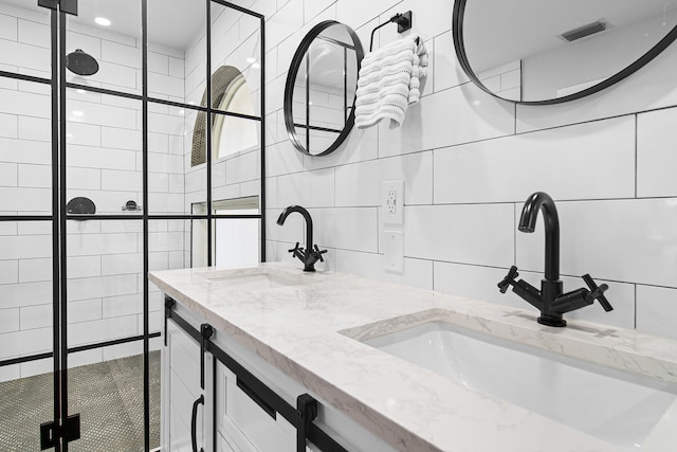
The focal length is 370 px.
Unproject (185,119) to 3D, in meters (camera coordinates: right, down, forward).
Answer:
(-0.75, -0.53, 1.84)

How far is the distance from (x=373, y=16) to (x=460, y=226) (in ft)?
2.73

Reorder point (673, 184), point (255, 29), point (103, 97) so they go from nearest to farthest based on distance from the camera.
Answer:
1. point (673, 184)
2. point (103, 97)
3. point (255, 29)

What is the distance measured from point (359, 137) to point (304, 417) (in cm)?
105

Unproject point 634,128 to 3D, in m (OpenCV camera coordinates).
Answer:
(0.57, -0.19, 0.73)

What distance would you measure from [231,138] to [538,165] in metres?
1.59

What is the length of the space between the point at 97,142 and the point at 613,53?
71.1 inches

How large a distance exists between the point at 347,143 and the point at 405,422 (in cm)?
118

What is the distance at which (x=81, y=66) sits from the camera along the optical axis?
5.17 feet

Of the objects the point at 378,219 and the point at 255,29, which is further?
the point at 255,29

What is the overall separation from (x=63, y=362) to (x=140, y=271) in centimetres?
45

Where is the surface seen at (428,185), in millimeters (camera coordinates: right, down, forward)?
(272, -121, 1124)

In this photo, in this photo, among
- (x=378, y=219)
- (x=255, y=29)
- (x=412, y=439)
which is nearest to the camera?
(x=412, y=439)

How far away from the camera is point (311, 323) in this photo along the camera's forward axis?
78cm

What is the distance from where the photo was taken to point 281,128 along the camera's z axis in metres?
1.91

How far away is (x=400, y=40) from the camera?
1.10m

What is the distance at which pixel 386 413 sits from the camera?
17.0 inches

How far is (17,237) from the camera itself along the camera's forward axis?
4.78 ft

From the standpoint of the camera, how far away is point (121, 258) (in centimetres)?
166

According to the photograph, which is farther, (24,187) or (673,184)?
(24,187)

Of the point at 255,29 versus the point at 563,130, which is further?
the point at 255,29

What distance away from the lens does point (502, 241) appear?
933 mm

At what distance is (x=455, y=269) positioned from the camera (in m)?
1.04
